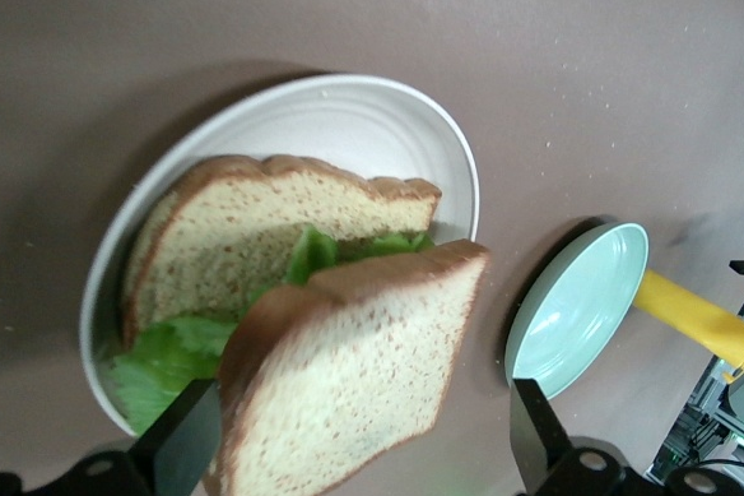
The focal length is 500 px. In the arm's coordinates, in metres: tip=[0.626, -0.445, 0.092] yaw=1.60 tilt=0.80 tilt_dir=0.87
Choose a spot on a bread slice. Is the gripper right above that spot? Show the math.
Bread slice: pixel (335, 369)
Going straight down, the gripper lands at: (331, 346)
Error right in the picture ≈ 0.000 m
Error up in the picture ≈ -0.012 m
Picture right, in the arm's axes = (cos(yaw), sin(yaw)) = (cos(1.60), sin(1.60)) = (-0.029, 1.000)
Picture up, in the arm's axes = (-sin(yaw), cos(yaw)) = (-1.000, -0.029)
Move = error right × picture right + error up × picture up = 0.000 × (-0.029, 1.000) + (-0.012) × (-1.000, -0.029) = (0.012, 0.000) m
Target = tip + move = (0.626, -0.445) + (0.012, 0.000) = (0.638, -0.445) m
Distance to move = √(0.012² + 0.000²) = 0.012 m
Lined up (within 0.02 m)? 0.012 < 0.02, so yes
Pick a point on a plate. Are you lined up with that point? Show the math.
Plate: pixel (576, 304)
Going straight down, the gripper lands at: (331, 346)
Error right in the picture ≈ 0.298 m
Error up in the picture ≈ -0.217 m, after correcting for the viewing angle (in raw pixels, the point is above the landing spot)
Picture right, in the arm's axes = (cos(yaw), sin(yaw)) = (cos(1.60), sin(1.60)) = (-0.029, 1.000)
Picture up, in the arm's axes = (-sin(yaw), cos(yaw)) = (-1.000, -0.029)
Move = error right × picture right + error up × picture up = 0.298 × (-0.029, 1.000) + (-0.217) × (-1.000, -0.029) = (0.208, 0.304) m
Target = tip + move = (0.626, -0.445) + (0.208, 0.304) = (0.834, -0.141) m
Distance to move = √(0.208² + 0.304²) = 0.368 m
Lined up (within 0.02 m)? 0.368 ≥ 0.02, so no
